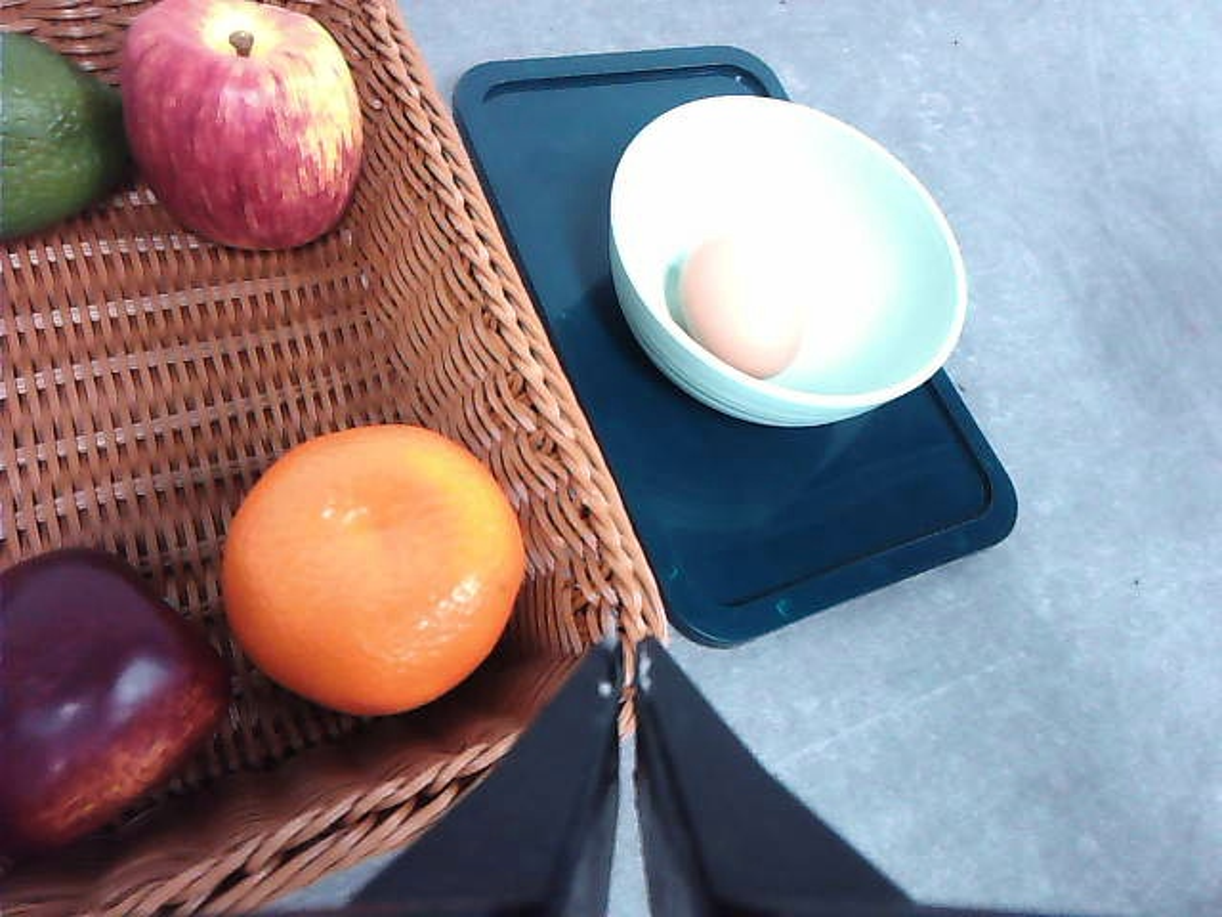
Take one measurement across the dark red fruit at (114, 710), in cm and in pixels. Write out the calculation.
Actual span ≈ 5.6 cm
Edges: (114, 564), (114, 816)
Span in the image = 816 - 564 = 252 px
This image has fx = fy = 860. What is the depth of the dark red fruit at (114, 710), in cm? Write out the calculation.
Depth = focal length · actual span / span in the image = 860 · 5.6 / 252 = 19.1 cm
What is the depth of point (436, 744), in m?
0.219
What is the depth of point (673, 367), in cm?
31.0
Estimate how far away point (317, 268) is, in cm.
31.2
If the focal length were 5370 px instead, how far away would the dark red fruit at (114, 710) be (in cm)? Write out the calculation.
Depth = focal length · actual span / span in the image = 5370 · 5.6 / 252 = 119.3 cm
